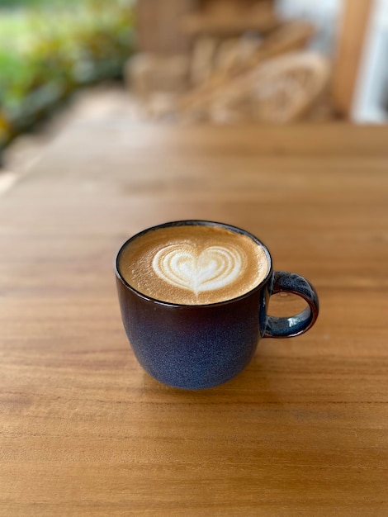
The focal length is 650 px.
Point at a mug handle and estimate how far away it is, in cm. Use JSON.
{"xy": [298, 319], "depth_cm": 38.2}
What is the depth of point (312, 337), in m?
0.431
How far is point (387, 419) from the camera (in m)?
0.372
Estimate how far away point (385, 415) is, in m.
0.374
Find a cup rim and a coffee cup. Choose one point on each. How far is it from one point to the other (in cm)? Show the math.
Cup rim: pixel (191, 224), depth ≈ 41.1 cm
Coffee cup: pixel (201, 300), depth ≈ 35.8 cm
Offset across the image ≈ 4.5 cm
Depth offset = 41.1 - 35.8 = 5.3 cm
Total distance = sqrt(offset across the image^2 + depth offset^2) = sqrt(4.5^2 + 5.3^2) = 7.0 cm
